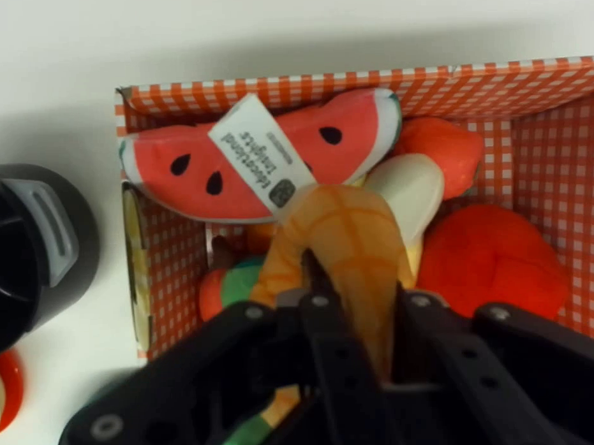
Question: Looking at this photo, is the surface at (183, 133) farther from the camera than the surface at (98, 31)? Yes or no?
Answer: No

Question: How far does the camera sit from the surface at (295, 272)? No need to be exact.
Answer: ~17 cm

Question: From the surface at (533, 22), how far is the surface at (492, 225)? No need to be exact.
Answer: ~14 cm

